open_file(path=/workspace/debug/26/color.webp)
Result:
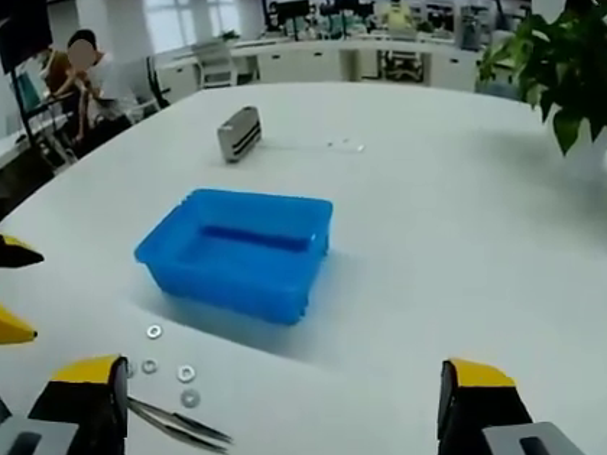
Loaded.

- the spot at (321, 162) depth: 0.48 metres.
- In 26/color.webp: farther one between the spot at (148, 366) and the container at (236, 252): The container at (236, 252).
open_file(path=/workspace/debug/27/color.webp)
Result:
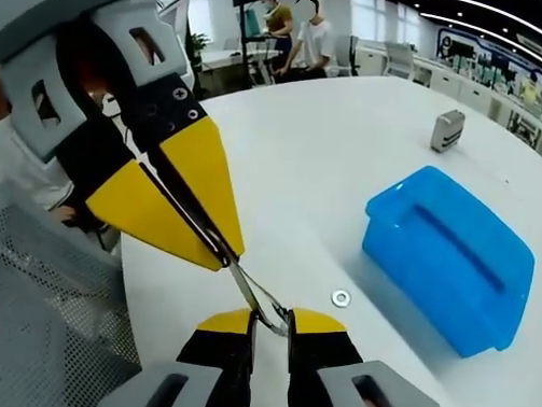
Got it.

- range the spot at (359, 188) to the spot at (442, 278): 0.16 metres.
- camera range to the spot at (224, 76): 2.09 metres.
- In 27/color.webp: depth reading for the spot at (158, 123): 0.07 metres.
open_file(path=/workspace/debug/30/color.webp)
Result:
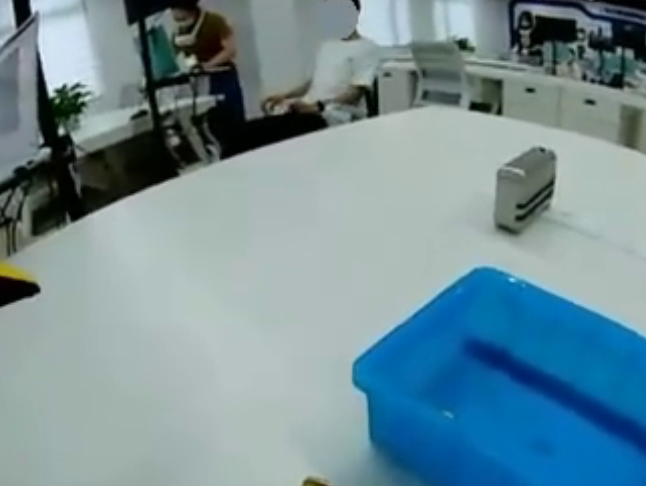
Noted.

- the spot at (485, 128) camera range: 0.84 metres.
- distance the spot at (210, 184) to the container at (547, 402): 0.54 metres.
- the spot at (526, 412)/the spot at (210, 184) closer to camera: The spot at (526, 412).
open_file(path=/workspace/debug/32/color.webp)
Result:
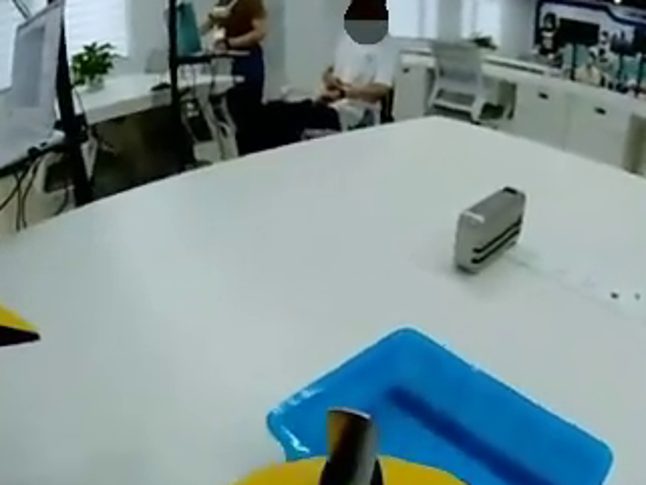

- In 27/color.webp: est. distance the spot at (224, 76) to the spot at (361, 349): 2.48 metres.
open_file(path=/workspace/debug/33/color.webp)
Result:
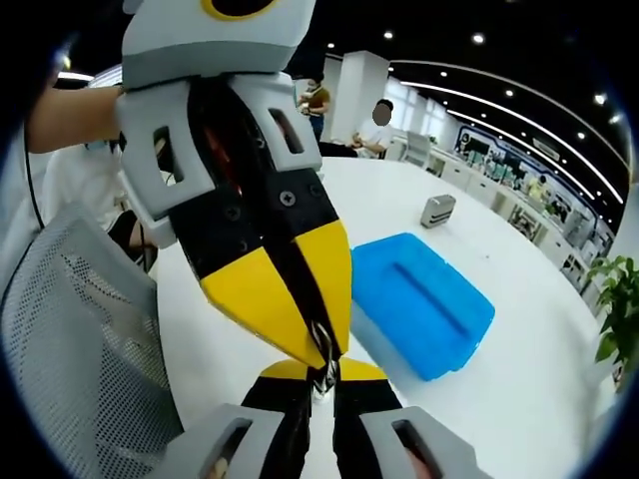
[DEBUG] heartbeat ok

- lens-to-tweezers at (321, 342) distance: 0.07 metres.
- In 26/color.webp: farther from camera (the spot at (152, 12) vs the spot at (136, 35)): The spot at (152, 12).
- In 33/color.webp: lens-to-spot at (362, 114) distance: 3.15 metres.
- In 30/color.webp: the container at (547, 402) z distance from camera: 0.21 metres.
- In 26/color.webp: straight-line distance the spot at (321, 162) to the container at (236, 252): 0.23 metres.
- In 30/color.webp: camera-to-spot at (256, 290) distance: 0.34 metres.
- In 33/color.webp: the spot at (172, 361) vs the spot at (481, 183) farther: The spot at (481, 183).
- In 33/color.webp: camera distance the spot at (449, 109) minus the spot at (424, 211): 3.63 metres.
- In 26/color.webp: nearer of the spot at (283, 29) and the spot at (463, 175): The spot at (463, 175).
